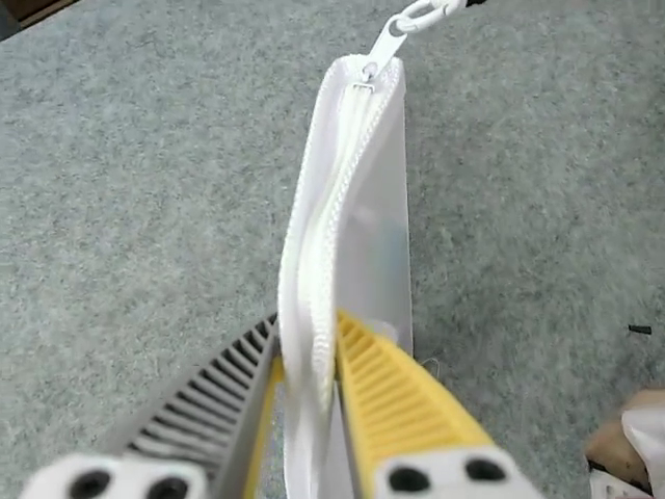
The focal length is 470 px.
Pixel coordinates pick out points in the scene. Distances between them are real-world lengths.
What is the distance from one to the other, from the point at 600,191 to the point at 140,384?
1.153 feet

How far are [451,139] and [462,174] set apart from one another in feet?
0.096

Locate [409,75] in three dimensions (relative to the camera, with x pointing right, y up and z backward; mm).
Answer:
(72, 134, -376)

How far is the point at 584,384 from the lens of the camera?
30.9cm

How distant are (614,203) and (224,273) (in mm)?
288

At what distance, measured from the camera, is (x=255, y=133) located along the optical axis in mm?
365

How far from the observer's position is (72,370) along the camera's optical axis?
1.032ft

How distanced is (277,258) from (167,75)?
0.180 m

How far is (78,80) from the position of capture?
382 millimetres

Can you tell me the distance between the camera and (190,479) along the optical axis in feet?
0.232

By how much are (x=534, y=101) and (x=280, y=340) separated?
1.103 ft

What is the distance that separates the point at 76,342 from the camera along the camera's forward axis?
1.050ft

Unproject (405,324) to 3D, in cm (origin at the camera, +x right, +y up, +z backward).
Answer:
(5.7, -5.4, -31.5)

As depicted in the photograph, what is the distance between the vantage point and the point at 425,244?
33.7 centimetres

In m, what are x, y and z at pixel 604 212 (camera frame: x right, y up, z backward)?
(0.206, 0.023, -0.343)

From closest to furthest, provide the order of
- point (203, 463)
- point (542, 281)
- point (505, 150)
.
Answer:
point (203, 463) < point (542, 281) < point (505, 150)

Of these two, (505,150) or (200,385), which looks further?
(505,150)

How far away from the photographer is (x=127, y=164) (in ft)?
1.178

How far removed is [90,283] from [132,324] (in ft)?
0.144

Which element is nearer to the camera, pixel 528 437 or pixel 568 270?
pixel 528 437

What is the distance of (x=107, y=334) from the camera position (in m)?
0.321

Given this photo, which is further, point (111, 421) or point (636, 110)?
point (636, 110)

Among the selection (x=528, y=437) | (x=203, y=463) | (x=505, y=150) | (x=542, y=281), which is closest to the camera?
(x=203, y=463)
